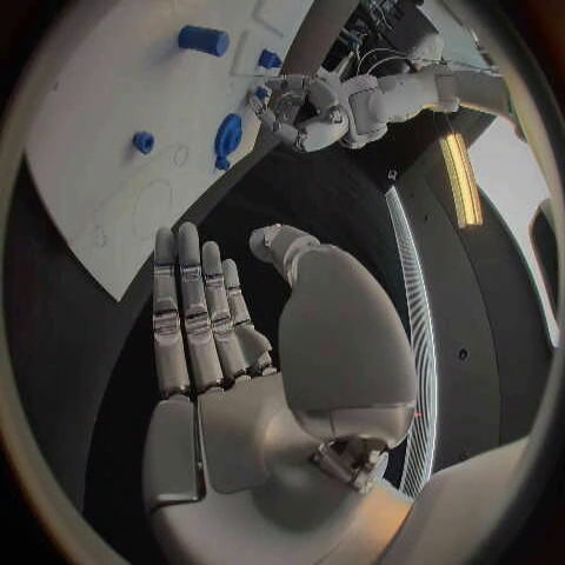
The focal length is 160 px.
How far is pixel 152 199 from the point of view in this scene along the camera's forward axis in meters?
0.14

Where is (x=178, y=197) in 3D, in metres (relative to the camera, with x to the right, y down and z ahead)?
(-0.141, -0.095, 0.184)

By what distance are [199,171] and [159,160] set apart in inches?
3.59

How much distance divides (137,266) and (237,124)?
22.2cm

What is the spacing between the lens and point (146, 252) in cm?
16.7

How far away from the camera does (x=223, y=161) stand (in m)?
0.23

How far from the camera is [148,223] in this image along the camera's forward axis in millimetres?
147

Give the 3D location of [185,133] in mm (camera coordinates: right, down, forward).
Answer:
(-105, -133, 129)

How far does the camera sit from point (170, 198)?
16.7 centimetres

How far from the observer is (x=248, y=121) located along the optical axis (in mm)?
251

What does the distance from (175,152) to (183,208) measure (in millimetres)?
90

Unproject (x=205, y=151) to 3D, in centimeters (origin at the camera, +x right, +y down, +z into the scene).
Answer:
(-10.6, -15.1, 18.5)

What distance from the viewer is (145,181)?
4.39 inches

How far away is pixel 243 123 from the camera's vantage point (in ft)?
0.77

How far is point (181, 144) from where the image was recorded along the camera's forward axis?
0.13 meters
